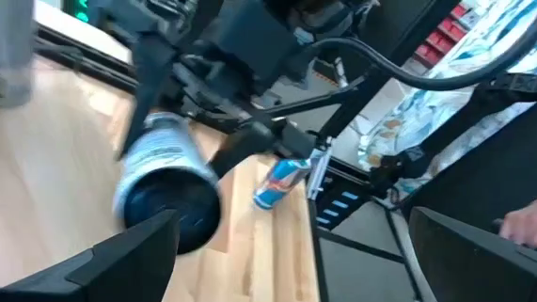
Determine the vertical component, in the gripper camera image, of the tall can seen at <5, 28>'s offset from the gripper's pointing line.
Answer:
It's 3.2 inches up.
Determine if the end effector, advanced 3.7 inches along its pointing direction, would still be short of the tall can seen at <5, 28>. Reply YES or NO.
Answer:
YES
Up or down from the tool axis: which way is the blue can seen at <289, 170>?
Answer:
Move down.
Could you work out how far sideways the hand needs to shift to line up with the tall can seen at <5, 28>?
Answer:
It comes to 9.1 inches left.
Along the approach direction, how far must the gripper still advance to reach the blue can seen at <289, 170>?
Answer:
Roughly 16.8 inches.
